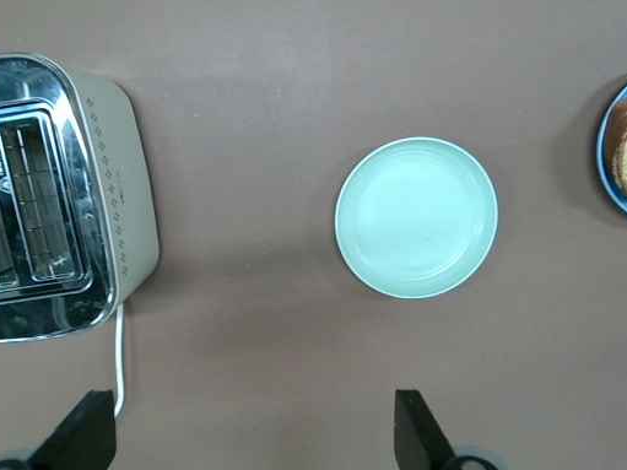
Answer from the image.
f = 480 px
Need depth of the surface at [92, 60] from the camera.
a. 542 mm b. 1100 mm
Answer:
a.
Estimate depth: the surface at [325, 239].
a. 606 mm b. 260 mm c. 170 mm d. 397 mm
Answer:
a.
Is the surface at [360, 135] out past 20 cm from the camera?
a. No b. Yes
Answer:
b.
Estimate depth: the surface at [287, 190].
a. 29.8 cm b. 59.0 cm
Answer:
b.
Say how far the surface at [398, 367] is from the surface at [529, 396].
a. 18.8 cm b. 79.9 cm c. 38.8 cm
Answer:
a.
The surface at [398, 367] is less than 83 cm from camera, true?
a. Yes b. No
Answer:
a.
